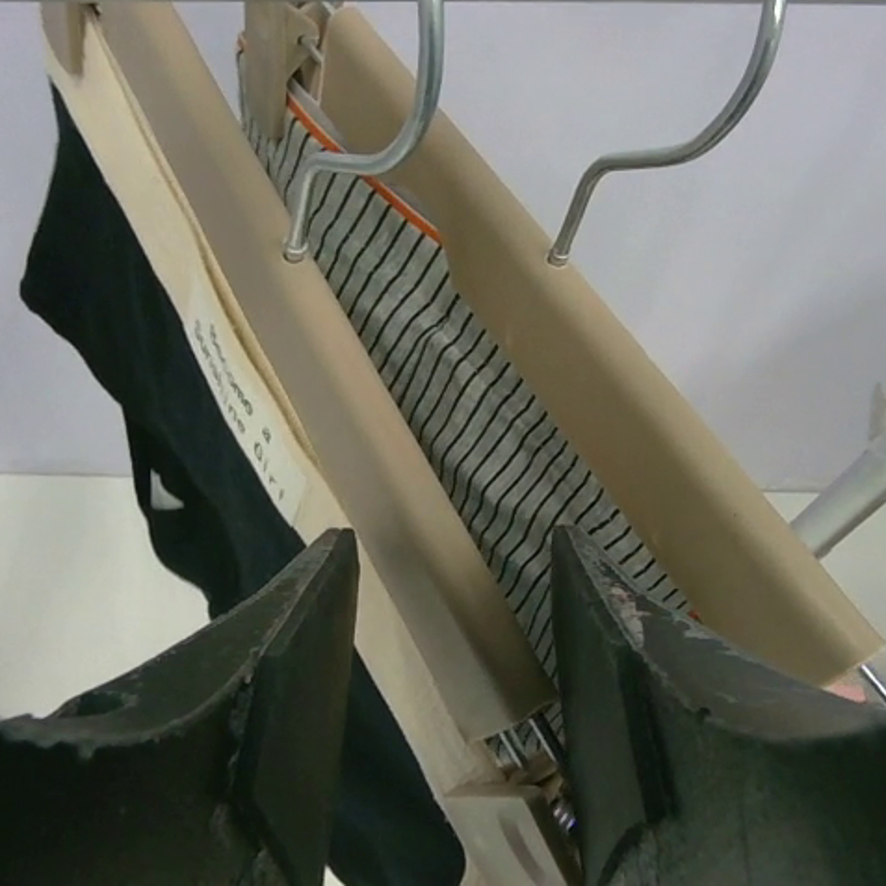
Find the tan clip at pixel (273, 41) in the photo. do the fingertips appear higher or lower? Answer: The fingertips are lower in the photo.
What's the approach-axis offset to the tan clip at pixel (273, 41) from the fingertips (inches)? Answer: 5.3 inches.
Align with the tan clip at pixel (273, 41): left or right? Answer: Left for the tan clip at pixel (273, 41).
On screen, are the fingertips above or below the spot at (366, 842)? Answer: In the photo, the fingertips are above the spot at (366, 842).
